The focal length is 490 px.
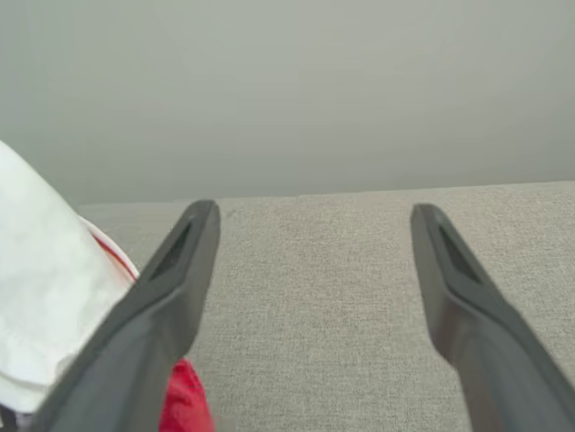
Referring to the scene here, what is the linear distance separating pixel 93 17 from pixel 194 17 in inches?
5.45

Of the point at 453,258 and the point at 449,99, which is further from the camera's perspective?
the point at 449,99

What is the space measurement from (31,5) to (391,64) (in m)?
0.48

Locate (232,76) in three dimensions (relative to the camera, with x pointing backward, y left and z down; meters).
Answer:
(-0.632, 0.073, -0.186)

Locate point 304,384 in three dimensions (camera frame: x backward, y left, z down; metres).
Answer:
(-0.295, -0.010, 0.099)

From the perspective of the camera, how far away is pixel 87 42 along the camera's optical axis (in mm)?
638

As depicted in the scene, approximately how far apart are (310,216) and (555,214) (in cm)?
21.5

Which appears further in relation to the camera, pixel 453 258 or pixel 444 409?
pixel 444 409

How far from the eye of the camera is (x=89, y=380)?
0.226 feet

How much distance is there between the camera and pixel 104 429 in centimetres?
6.5

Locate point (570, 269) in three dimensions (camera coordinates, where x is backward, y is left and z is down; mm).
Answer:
(-352, -208, 39)

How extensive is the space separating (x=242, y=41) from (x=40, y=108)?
33.9 centimetres

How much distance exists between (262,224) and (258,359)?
15.6 centimetres

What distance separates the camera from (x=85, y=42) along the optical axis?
639 millimetres

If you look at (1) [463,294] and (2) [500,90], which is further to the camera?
(2) [500,90]

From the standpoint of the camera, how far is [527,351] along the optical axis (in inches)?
2.90

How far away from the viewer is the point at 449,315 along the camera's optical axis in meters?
0.09

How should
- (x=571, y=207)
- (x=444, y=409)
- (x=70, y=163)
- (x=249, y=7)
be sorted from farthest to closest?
(x=70, y=163), (x=249, y=7), (x=571, y=207), (x=444, y=409)

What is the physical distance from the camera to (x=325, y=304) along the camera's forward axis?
1.134ft

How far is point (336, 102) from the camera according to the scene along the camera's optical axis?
63.1cm

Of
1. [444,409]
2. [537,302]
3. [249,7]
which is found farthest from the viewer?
[249,7]

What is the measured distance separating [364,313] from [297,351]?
0.05 meters

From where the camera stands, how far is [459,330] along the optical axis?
8.3 cm
